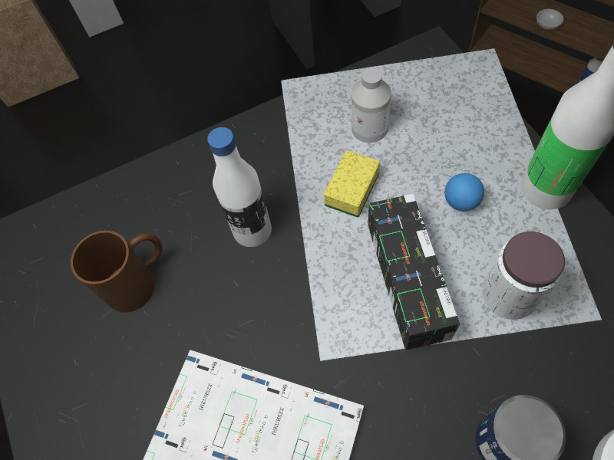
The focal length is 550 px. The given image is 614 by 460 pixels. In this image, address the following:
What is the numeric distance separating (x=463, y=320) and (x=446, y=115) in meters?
0.356

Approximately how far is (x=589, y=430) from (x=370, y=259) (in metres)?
0.351

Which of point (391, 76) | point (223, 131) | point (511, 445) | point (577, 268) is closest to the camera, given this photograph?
point (511, 445)

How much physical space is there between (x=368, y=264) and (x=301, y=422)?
0.241 meters

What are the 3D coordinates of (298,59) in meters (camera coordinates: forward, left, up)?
(2.257, 0.033, 0.695)

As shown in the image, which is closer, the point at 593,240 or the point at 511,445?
the point at 511,445

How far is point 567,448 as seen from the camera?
67.6 centimetres

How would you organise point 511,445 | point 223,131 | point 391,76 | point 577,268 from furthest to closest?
1. point 391,76
2. point 577,268
3. point 223,131
4. point 511,445

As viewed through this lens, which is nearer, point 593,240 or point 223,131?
point 223,131

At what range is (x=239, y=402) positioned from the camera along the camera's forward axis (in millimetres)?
721

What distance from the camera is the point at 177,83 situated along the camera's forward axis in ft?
7.362

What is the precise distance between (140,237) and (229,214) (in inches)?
4.87

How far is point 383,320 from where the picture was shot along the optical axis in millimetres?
767

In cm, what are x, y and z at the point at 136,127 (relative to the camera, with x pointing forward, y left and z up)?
(215.4, 66.0, 39.8)

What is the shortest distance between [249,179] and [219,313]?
0.209 m

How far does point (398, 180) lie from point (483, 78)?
0.256 m

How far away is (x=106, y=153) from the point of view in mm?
2106

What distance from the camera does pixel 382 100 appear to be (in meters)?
0.830

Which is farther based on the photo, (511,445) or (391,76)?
(391,76)

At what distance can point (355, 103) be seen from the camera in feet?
2.759

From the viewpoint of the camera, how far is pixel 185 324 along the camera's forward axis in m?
0.787

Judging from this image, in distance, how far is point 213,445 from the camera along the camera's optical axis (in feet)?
2.294

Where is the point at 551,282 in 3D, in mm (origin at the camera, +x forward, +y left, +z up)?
(647, -285, -61)
